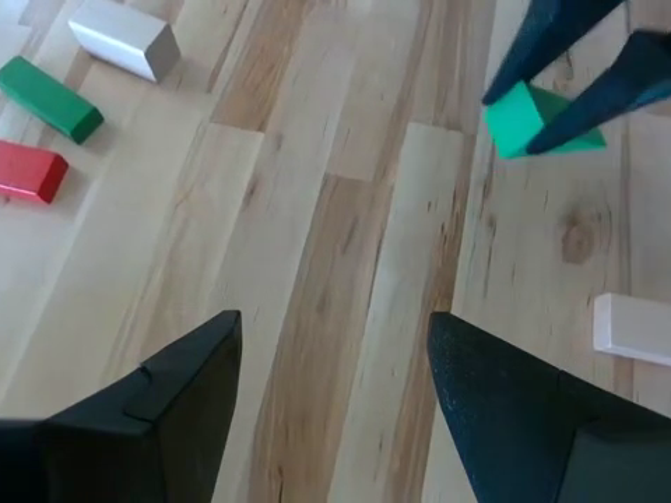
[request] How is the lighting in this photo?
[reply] The scene is brightly and fairly evenly lit, with soft shadows.
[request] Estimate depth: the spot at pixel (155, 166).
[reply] 28.0 centimeters.
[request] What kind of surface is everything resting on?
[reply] A wood-plank surface
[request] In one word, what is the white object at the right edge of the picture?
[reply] Block
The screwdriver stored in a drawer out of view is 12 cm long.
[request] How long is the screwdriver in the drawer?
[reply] 12 cm
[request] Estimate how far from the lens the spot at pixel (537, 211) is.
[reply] 28.1 centimeters.
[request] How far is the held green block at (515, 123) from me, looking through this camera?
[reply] 23.4 centimeters.
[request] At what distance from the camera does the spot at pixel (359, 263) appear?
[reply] 26.4 centimeters.
